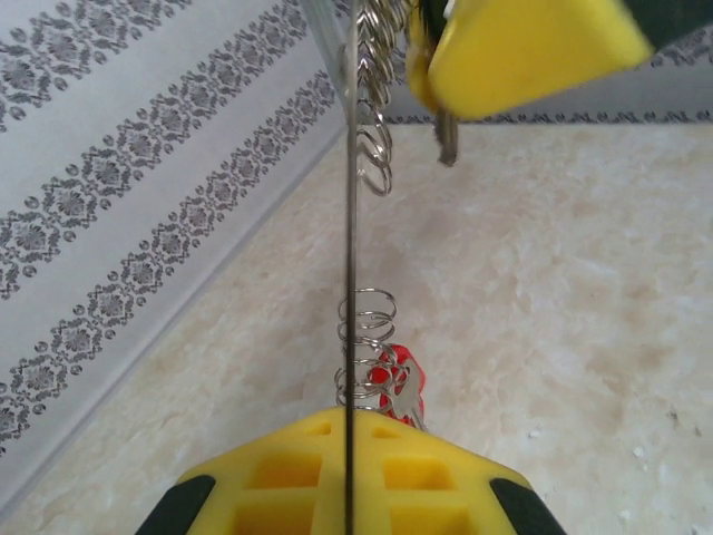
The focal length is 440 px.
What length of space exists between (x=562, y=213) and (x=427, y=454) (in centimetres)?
50.7

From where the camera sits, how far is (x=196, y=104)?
64.5 centimetres

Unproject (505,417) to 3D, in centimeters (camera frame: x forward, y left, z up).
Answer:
(38.0, -13.6, -12.7)

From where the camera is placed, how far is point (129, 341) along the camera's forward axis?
0.625 m

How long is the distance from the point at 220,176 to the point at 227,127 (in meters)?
0.078

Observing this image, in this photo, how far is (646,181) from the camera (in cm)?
49.6

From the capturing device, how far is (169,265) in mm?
657

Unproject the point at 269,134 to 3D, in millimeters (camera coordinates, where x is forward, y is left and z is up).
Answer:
(755, 138, 236)

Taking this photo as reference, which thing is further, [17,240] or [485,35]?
[17,240]

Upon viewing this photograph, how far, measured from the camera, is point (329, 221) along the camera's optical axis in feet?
2.186

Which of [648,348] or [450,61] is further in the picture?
[648,348]

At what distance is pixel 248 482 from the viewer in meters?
0.065

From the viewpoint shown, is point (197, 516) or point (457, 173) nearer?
point (197, 516)

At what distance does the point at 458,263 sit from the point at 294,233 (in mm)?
272

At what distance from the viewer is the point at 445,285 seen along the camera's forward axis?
50.1 cm

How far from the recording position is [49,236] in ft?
1.734

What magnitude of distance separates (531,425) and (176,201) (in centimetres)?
54.9
